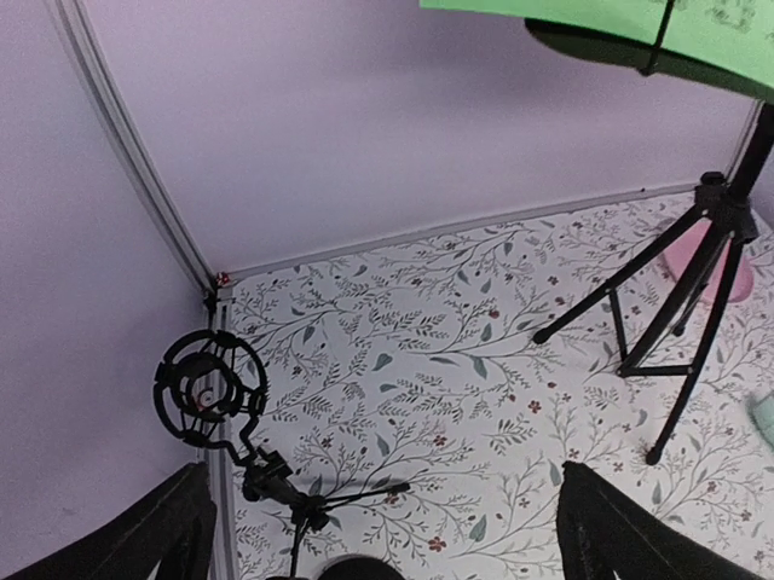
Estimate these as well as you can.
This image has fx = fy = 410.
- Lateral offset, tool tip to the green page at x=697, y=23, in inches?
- Right: 6.3 inches
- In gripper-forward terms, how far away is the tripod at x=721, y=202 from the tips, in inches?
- Around 7.8 inches
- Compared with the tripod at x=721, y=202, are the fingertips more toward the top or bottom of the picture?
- Bottom
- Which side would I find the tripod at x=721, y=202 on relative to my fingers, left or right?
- Right
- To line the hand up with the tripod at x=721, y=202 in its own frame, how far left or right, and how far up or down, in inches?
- Right: 10.8 inches, up: 1.5 inches
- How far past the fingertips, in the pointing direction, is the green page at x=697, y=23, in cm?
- Around 12.1 centimetres
